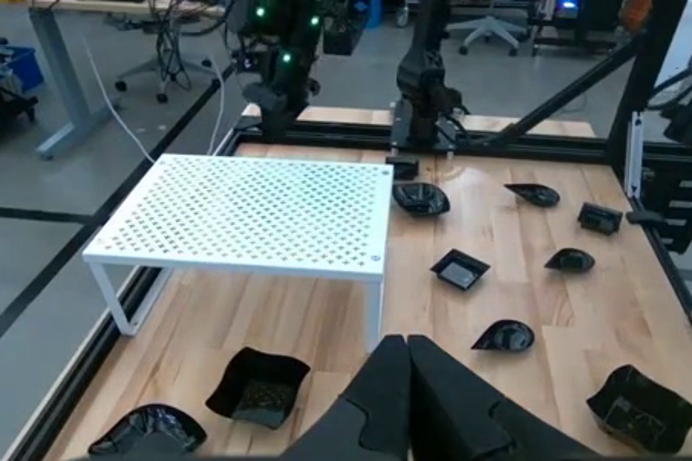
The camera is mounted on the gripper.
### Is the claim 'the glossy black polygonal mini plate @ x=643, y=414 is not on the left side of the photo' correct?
Yes.

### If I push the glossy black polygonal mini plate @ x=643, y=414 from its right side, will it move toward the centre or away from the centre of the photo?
Toward the centre.

